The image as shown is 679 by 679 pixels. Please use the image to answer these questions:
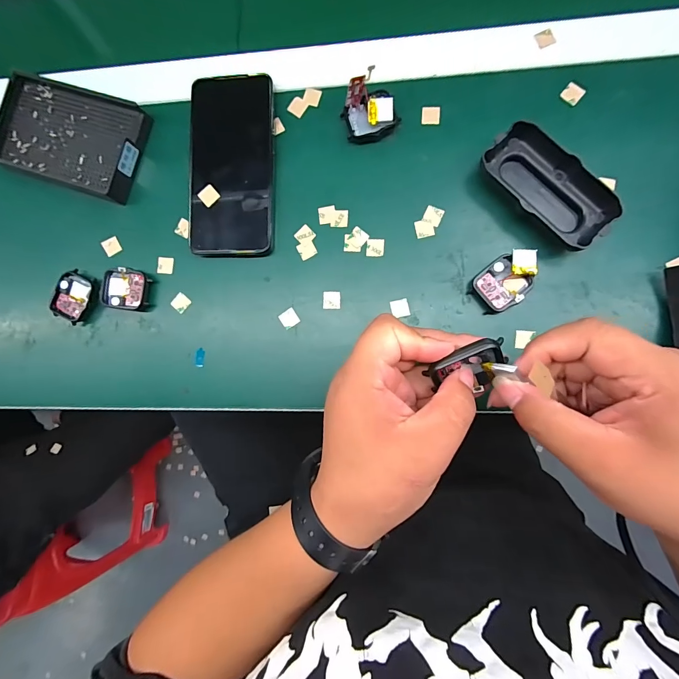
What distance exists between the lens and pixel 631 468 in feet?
0.547

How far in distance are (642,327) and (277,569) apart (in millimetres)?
348

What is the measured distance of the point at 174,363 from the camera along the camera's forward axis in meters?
0.335

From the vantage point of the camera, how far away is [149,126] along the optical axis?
34.5 cm

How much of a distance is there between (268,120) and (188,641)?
1.355 ft

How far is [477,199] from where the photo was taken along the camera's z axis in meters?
0.310

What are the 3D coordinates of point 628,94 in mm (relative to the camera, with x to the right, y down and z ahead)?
(247, -209, 304)

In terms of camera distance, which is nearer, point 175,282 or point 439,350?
point 439,350

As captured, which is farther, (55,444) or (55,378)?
(55,444)

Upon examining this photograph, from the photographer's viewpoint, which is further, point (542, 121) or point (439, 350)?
point (542, 121)

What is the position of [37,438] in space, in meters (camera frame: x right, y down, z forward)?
(-0.557, 0.182, 0.654)

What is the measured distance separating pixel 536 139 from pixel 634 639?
0.345 m

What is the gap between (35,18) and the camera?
2.207 feet

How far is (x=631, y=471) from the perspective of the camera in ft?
0.548

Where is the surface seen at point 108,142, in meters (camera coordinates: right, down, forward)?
(-0.220, -0.188, 0.338)

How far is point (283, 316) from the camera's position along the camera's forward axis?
326mm

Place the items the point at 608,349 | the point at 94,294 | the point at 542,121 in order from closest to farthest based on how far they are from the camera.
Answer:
the point at 608,349 → the point at 542,121 → the point at 94,294

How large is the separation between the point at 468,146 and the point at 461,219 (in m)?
0.065

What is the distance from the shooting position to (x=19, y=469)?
62.4cm

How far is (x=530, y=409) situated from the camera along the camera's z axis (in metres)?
0.190

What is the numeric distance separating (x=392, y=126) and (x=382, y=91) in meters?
0.033

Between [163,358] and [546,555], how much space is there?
35.1 centimetres

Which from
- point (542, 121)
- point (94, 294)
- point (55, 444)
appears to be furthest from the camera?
point (55, 444)
